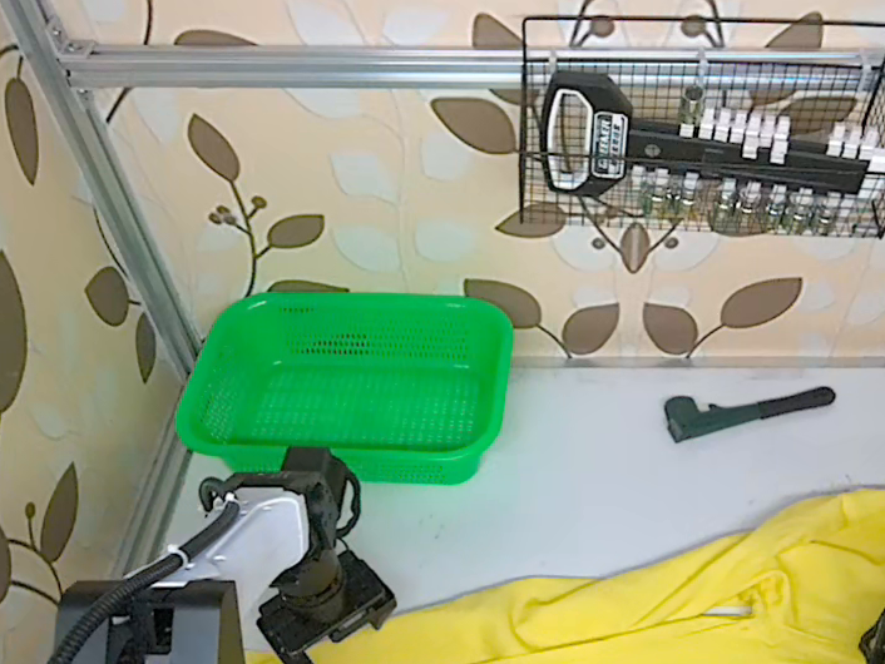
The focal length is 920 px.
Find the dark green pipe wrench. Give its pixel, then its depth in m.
(685, 419), 1.156 m
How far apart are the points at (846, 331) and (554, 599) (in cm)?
55.8
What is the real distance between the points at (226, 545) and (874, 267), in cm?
86.7
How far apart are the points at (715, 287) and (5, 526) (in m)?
0.827
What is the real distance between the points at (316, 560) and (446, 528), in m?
0.300
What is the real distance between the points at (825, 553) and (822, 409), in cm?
24.6
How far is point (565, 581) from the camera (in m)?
0.994
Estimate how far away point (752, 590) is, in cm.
97.5
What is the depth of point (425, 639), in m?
0.972
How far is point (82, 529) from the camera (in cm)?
100.7
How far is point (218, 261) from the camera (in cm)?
114.7
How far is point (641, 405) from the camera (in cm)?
121.8
